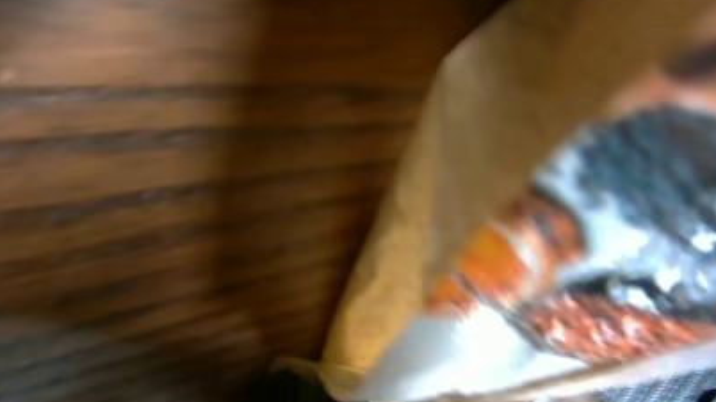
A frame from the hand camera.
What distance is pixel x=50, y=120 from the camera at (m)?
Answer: approx. 0.049m
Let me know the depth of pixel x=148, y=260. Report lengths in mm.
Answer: approx. 64mm
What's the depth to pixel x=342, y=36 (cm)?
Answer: approx. 6.3cm
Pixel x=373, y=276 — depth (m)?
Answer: approx. 0.086m
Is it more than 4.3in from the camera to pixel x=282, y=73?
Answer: no
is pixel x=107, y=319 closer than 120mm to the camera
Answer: yes
